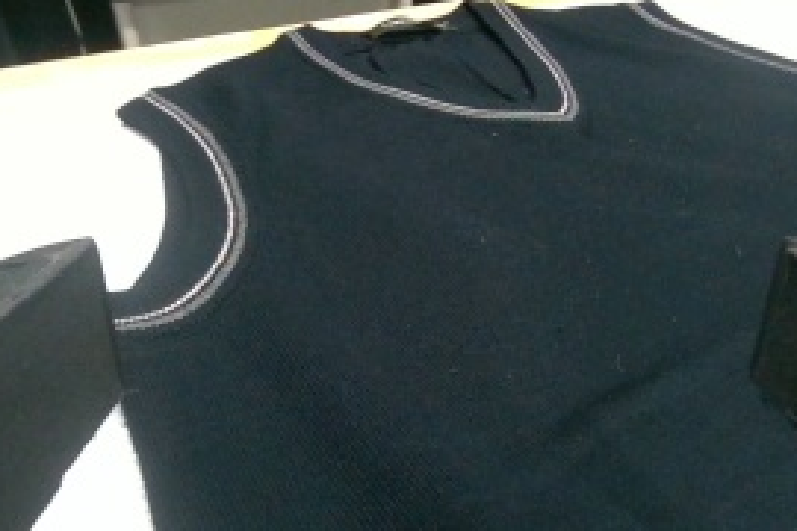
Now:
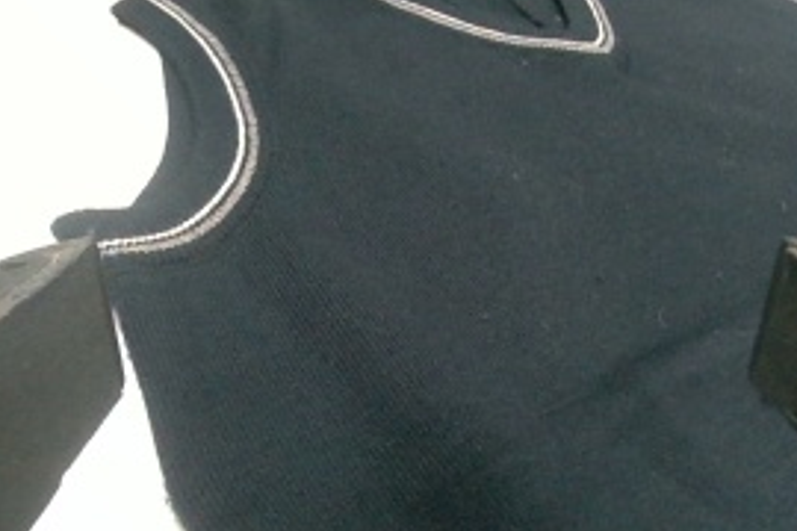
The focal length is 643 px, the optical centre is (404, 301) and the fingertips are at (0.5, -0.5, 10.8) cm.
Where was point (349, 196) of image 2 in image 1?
[329, 267]
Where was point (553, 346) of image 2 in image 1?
[516, 394]
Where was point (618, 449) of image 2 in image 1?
[575, 486]
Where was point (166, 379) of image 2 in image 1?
[159, 442]
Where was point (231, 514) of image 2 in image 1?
out of view
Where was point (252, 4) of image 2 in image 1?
[243, 99]
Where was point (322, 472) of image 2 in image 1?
[299, 519]
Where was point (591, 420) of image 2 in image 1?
[550, 460]
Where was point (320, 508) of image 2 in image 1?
out of view
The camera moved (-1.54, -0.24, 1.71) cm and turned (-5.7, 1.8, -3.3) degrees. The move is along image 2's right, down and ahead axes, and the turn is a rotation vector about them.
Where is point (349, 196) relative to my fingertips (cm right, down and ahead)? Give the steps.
Match in image 1: (329, 267)
Lens distortion: small
Without the rotation = (329, 267) rotated by (5.7, -1.8, 3.3) degrees = (312, 197)
Shift in x = 312 − 349 = -37 px
Pixels from centre = 312 − 404 = -92 px
Depth = (focal length × move right − pixels from centre × move ahead) ÷ shift = (643 × (-1.54) − (-92) × 1.71) ÷ (-37) = (-990.22 − (-157.32)) ÷ (-37) = -832.9 ÷ (-37) = 22.5 cm
Right of the camera = (x − centre x) × depth ÷ focal length = (349 − 404) × 22.5 ÷ 643 = -1.9 cm
Down from the camera = (y − centre y) × depth ÷ focal length = (196 − 301) × 22.5 ÷ 643 = -3.7 cm
Offset = (right, down, depth) − fingertips = (-1.9, -3.7, 22.5) − (0.5, -0.5, 10.8) = (-2.4, -3.2, 11.7) cm
If I closed now, would that point be between the fingertips? no
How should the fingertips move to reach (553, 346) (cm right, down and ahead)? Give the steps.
Match in image 1: (516, 394)
Lens distortion: small
Without the rotation = (516, 394) rotated by (5.7, -1.8, 3.3) degrees = (491, 335)
Shift in x = 491 − 553 = -62 px
Pixels from centre = 491 − 404 = 87 px
Depth = (focal length × move right − pixels from centre × move ahead) ÷ shift = (643 × (-1.54) − 87 × 1.71) ÷ (-62) = (-990.22 − 148.77) ÷ (-62) = -1138.99 ÷ (-62) = 18.4 cm
Right of the camera = (x − centre x) × depth ÷ focal length = (553 − 404) × 18.4 ÷ 643 = 4.3 cm
Down from the camera = (y − centre y) × depth ÷ focal length = (346 − 301) × 18.4 ÷ 643 = 1.3 cm
Offset = (right, down, depth) − fingertips = (4.3, 1.3, 18.4) − (0.5, -0.5, 10.8) = (3.8, 1.8, 7.6) cm
If I closed now, would that point be between the fingertips? no
